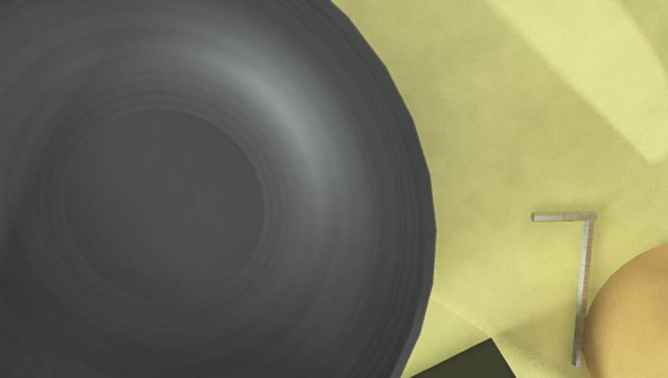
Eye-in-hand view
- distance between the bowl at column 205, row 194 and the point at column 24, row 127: 70 mm
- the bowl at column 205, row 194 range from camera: 204 mm
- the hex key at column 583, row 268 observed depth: 213 mm
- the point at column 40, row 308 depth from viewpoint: 205 mm
